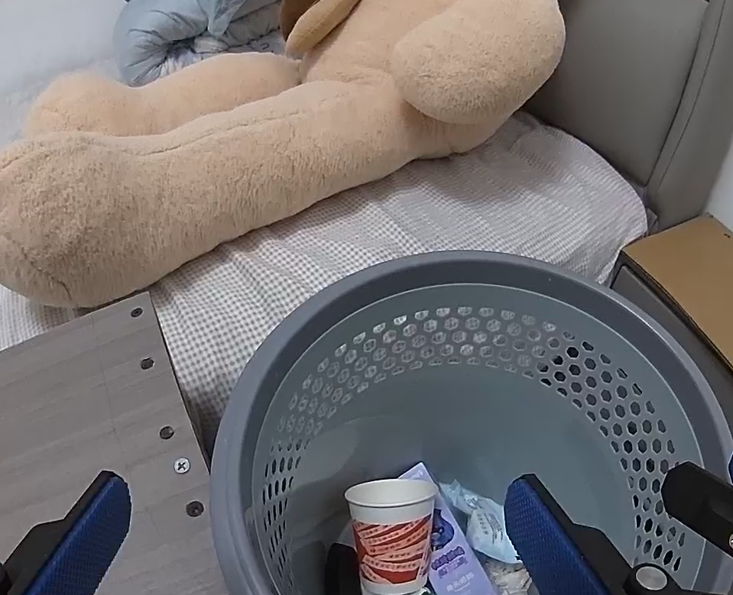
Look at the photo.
The paper cup near (x=389, y=535) appears at a camera distance of 304 mm.
The real-world distance between the paper cup near (x=389, y=535) and the big plush bear near (x=288, y=95) is approximately 485 mm.
Compared with the purple box near (x=460, y=580), the surface at (x=186, y=216) is farther from the lens by 102 mm.
